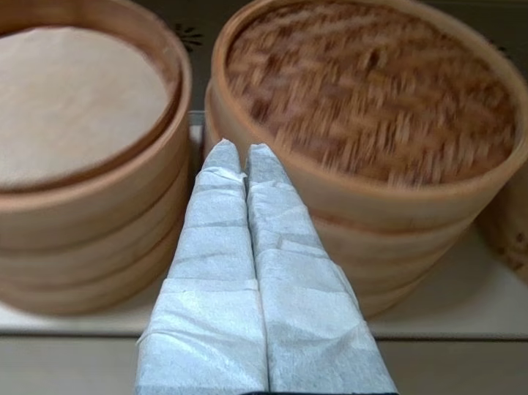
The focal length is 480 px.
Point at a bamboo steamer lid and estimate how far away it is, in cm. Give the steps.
Pixel: (331, 85)
Edge pixels: (251, 3), (490, 198)
Size in pixels = √((490 - 251)² + (198 - 3)²) = 308 px
Physical size ≈ 26.5 cm
Depth = focal length · physical size / size in pixels = 480 · 26.5 / 308 = 41.3 cm
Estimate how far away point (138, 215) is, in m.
0.410
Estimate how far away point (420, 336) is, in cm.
49.7
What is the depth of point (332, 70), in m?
0.406
